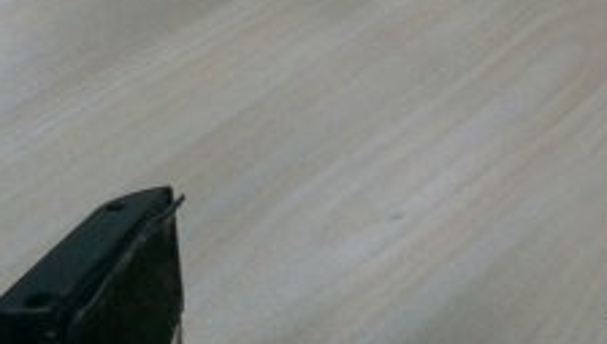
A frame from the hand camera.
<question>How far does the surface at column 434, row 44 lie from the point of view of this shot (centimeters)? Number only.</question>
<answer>17.4</answer>
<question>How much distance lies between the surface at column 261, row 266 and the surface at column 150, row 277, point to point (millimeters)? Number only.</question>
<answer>54</answer>
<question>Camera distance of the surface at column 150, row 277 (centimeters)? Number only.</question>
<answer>8.4</answer>
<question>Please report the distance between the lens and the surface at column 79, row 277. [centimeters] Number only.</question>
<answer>7.0</answer>
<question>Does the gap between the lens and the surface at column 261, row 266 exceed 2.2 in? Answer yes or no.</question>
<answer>Yes.</answer>
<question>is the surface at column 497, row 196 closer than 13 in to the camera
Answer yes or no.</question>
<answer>Yes.</answer>
